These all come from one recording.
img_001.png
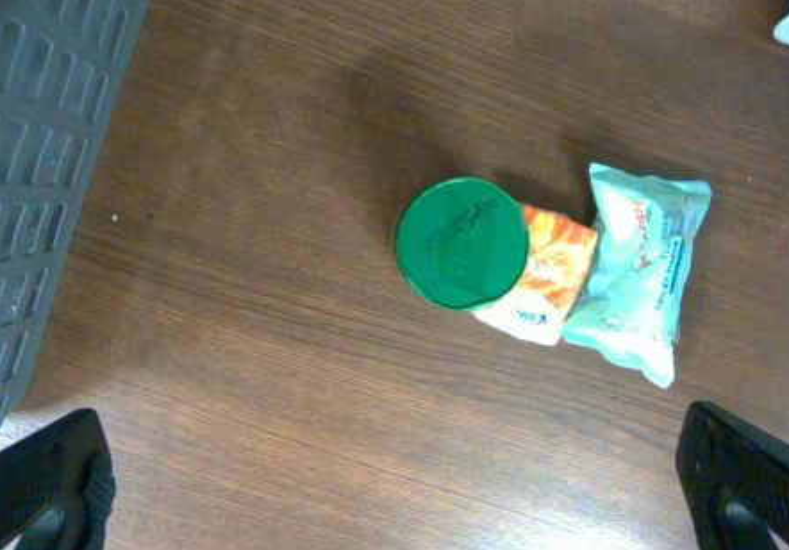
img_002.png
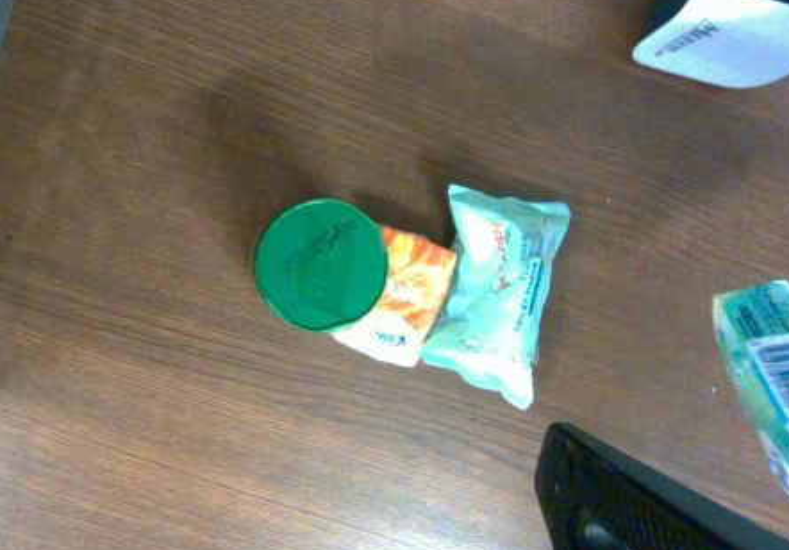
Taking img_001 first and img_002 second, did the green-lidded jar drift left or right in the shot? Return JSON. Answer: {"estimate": "left"}
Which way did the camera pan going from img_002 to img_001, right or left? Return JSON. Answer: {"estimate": "left"}
